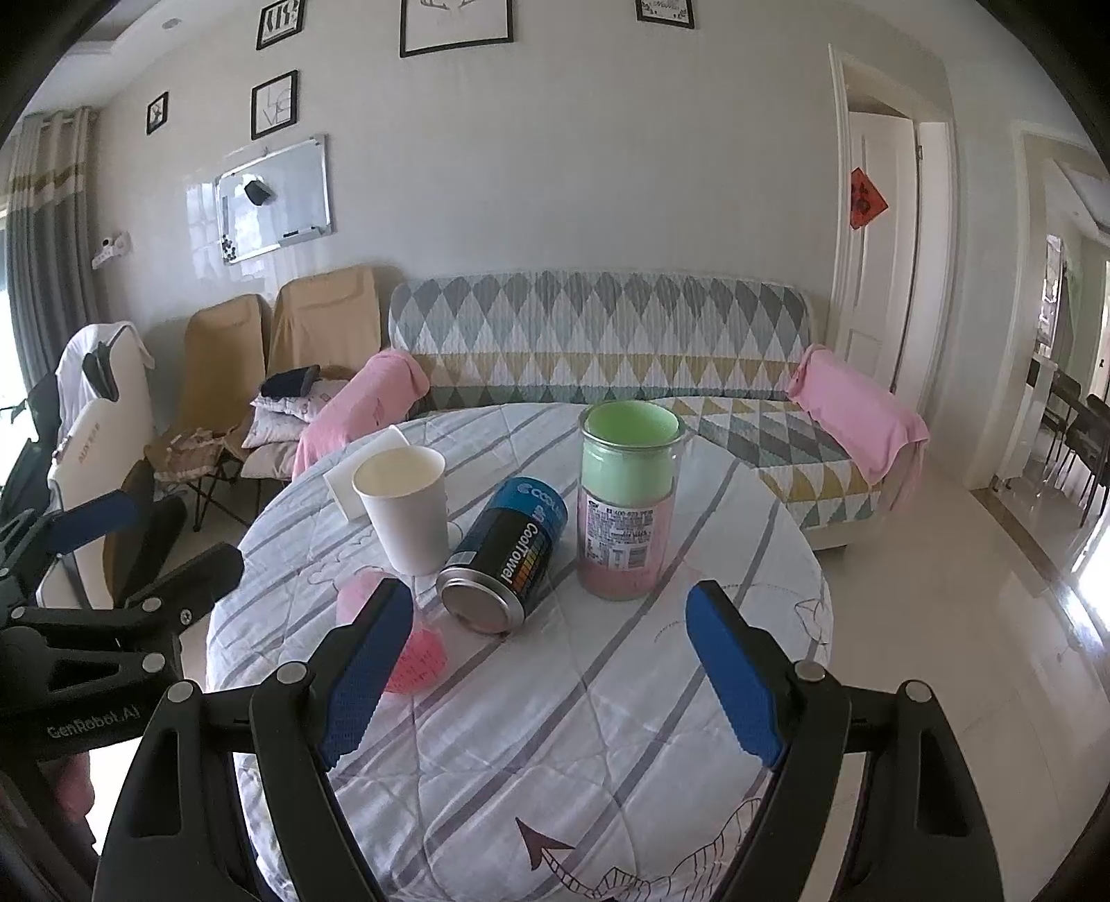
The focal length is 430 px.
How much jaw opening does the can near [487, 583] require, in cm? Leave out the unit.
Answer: 5.8
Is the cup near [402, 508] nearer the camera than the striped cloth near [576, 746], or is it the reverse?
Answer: striped cloth
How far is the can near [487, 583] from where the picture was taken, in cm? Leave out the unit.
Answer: 25.5
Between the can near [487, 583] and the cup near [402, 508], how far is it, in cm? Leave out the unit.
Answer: 8.2
